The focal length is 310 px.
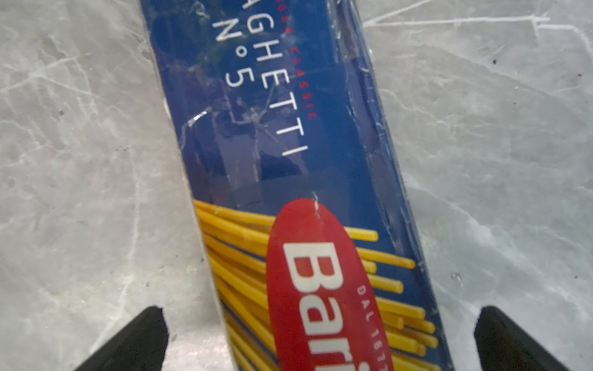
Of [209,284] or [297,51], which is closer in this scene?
[297,51]

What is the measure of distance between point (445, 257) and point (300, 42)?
0.107 meters

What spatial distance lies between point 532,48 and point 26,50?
0.223 metres

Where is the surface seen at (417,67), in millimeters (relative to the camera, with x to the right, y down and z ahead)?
(56, -51, 130)

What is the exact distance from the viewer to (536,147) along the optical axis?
0.133m

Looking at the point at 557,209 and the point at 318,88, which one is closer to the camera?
the point at 318,88

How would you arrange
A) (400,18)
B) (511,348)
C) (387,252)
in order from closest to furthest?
(511,348), (387,252), (400,18)

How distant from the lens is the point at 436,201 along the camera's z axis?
134 mm

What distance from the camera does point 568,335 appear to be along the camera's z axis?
0.453ft

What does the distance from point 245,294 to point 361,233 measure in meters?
0.039

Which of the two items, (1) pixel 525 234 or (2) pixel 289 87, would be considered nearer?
(2) pixel 289 87

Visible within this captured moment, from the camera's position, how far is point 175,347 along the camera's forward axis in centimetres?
13.9

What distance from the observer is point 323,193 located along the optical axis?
0.096 metres

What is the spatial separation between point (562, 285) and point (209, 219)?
15.9 cm

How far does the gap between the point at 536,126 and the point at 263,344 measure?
0.476 feet

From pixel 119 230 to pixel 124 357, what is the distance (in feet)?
0.209

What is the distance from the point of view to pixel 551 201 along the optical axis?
0.440ft

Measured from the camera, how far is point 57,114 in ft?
0.434

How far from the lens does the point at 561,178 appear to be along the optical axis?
0.438 feet

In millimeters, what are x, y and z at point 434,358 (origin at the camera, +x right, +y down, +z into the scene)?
(47, 53, 105)

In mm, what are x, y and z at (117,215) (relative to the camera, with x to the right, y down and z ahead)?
(-72, 10, 135)

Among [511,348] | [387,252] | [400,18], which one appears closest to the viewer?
[511,348]

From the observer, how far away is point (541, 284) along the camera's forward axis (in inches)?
5.38
